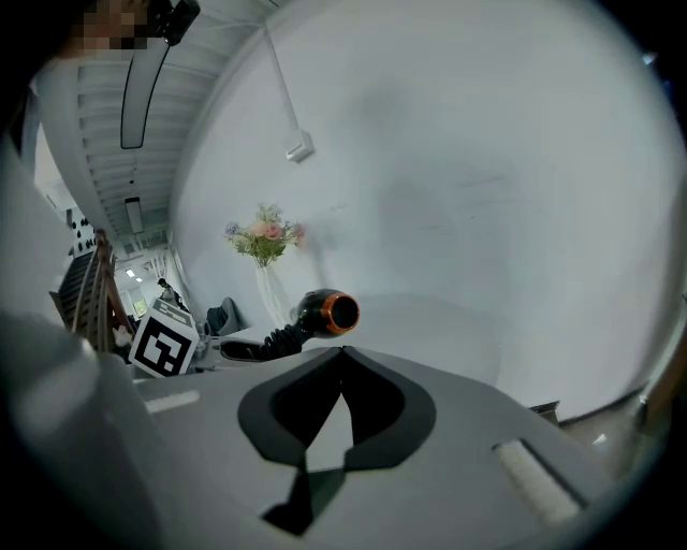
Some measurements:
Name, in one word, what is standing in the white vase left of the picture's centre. Flowers
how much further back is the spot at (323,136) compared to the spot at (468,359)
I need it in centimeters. approximately 23.9 cm
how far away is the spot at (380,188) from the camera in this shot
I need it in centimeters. approximately 42.7 cm
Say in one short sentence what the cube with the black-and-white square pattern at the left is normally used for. It is a marker that helps cameras track position and orientation.
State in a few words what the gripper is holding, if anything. Nothing
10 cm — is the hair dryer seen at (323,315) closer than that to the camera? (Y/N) N
